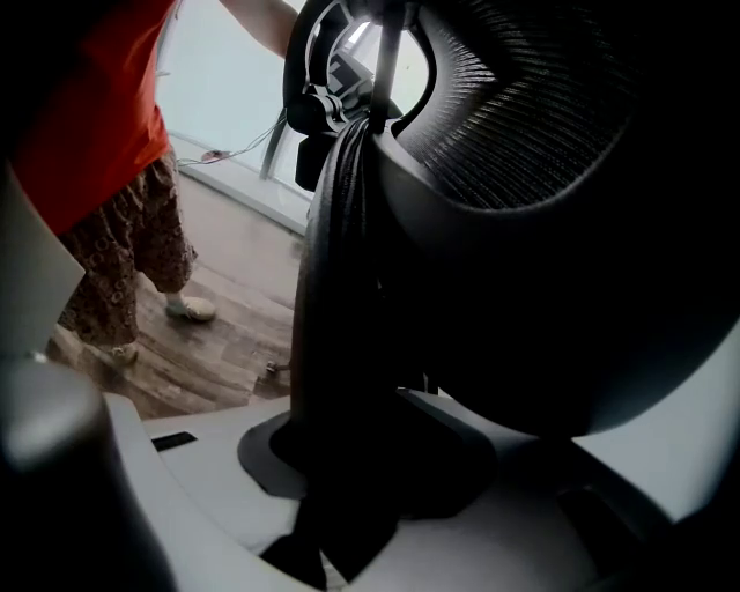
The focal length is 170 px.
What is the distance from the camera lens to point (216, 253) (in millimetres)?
839

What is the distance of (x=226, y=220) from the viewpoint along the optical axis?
0.946m

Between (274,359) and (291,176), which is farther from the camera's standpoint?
(291,176)

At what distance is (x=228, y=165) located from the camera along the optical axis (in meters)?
1.058

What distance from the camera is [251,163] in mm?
1115

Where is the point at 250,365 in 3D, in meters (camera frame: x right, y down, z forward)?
(-0.615, 0.355, 0.749)

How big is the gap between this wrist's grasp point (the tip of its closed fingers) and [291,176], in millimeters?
1682

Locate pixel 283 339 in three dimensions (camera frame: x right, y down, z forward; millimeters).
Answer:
(-499, 246, 917)

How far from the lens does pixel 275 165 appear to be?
1.142 m

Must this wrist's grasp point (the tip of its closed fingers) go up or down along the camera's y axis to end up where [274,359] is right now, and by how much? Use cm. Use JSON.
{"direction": "down", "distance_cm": 28.6}

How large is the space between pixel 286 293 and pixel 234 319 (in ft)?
1.144

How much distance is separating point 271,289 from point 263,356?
40.4 cm

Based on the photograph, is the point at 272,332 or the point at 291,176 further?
the point at 291,176

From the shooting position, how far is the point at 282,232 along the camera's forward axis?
1199 millimetres

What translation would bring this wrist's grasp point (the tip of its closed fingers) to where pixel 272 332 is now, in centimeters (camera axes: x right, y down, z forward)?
(-55.0, 15.1, 78.6)

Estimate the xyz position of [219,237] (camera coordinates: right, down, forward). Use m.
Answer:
(-0.976, -0.375, 0.878)

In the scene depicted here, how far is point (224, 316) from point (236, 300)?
4.41 inches

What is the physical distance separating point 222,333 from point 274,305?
0.328 m

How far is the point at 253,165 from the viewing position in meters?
1.137

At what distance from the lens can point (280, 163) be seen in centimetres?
112.9

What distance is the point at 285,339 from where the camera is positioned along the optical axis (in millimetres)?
923

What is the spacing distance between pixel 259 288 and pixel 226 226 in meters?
0.530

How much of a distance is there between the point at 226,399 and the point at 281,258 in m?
0.903
